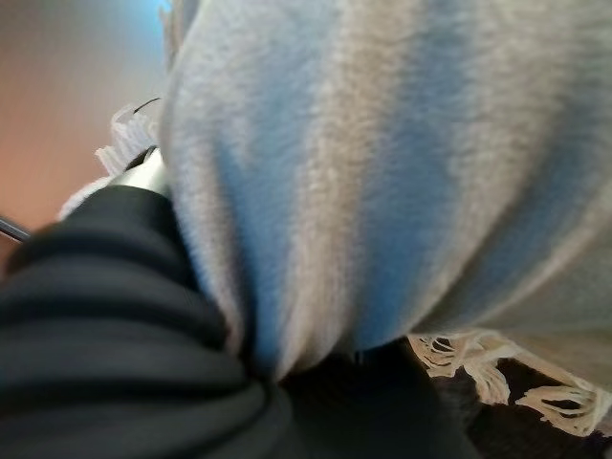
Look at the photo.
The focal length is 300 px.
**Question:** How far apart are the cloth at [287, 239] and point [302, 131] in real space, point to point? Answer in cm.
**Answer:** 2.0 cm

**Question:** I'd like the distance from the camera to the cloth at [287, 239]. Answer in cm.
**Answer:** 5.5 cm

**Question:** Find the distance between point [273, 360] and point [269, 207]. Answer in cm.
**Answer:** 3.5 cm

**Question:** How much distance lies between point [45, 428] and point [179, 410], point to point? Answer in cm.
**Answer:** 1.7 cm

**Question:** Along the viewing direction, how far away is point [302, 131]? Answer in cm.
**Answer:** 5.2 cm

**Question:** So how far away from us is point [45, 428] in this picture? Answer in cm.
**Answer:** 4.0 cm

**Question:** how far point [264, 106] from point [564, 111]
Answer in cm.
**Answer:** 4.8 cm

